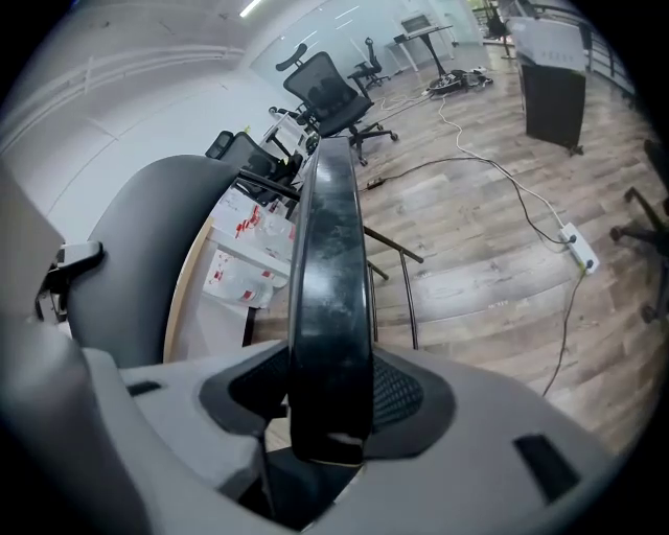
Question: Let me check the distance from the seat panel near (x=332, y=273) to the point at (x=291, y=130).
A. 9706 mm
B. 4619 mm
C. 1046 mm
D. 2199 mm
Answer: B. 4619 mm

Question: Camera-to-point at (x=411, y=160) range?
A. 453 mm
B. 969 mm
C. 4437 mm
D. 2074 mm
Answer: B. 969 mm

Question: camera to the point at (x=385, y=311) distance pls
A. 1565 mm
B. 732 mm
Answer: B. 732 mm

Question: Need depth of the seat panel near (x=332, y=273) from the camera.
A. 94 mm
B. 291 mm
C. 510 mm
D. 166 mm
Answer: A. 94 mm

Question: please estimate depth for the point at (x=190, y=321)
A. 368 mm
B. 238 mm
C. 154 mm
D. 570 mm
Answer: A. 368 mm

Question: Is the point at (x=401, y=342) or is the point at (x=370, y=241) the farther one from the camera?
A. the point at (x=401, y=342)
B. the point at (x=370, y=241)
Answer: B. the point at (x=370, y=241)

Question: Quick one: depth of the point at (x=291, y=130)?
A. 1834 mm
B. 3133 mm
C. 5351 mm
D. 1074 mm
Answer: B. 3133 mm

